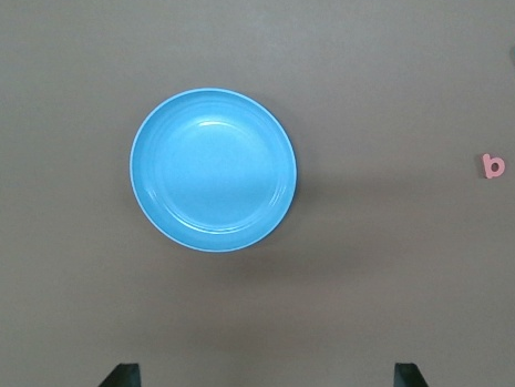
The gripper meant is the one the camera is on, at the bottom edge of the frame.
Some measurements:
- tcp to the blue plate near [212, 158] along the approach axis, how far
[centimeters] Just the number.
= 36.7
- Up or down from the gripper's aim in the wrist cam: how far to the blue plate (centimeters)? Just the number. Use signs: + is down.
= -9.3
- how far left or right do the fingers have to go to be in line with the blue plate
[centimeters] Just the number. Count left as positive.
= 9.2
